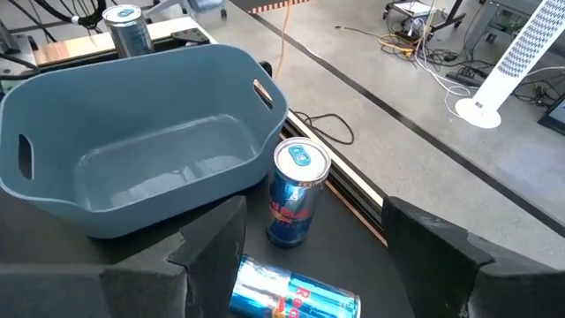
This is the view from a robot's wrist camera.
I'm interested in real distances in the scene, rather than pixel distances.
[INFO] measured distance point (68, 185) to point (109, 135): 0.086 meters
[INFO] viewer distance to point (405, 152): 1.659 meters
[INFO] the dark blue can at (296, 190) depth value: 0.256 meters
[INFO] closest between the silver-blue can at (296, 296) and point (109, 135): the silver-blue can at (296, 296)
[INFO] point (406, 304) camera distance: 0.315 meters
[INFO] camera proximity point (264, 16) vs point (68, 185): point (68, 185)
